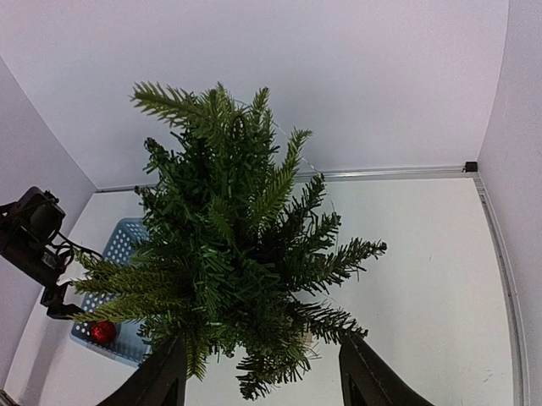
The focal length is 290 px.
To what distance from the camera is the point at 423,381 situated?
1.099 ft

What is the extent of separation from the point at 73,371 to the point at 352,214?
700 millimetres

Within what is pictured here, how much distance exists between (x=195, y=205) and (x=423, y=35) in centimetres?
47.2

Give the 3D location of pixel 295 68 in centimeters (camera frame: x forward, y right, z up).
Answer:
(49.5, 5.5, 24.9)

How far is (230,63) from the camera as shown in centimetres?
50.9

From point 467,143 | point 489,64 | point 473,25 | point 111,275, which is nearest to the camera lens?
point 111,275

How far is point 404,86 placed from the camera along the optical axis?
476 millimetres

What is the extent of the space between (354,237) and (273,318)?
16.04 inches

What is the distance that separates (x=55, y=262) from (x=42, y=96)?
0.55 metres

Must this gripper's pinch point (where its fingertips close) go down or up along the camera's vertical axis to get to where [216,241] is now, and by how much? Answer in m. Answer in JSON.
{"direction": "up", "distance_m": 0.025}

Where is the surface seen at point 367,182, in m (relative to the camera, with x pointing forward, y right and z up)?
(0.613, 0.224, 0.046)

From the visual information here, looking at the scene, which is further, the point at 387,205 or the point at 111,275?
the point at 387,205

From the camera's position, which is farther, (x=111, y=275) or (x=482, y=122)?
(x=482, y=122)

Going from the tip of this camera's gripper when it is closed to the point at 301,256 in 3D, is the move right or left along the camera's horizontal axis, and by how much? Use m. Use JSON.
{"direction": "right", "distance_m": 0.027}

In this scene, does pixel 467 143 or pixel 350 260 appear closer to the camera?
pixel 350 260

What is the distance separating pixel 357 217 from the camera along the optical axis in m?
0.56

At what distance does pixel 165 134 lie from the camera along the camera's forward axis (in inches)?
26.59

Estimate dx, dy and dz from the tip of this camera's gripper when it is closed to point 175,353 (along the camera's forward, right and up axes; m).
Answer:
(-0.010, -0.029, 0.003)

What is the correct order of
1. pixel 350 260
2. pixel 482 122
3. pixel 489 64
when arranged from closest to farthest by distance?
pixel 350 260 < pixel 489 64 < pixel 482 122

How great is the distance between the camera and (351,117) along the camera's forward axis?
1.827 ft

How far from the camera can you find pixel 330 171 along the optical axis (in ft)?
2.20

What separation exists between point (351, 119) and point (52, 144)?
858mm

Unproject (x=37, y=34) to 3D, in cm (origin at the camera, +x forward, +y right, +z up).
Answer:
(46.6, -54.5, 40.6)

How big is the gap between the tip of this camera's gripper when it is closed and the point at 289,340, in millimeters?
79

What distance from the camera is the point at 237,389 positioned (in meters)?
0.40

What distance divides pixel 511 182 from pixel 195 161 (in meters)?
0.55

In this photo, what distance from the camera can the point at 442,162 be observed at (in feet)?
1.94
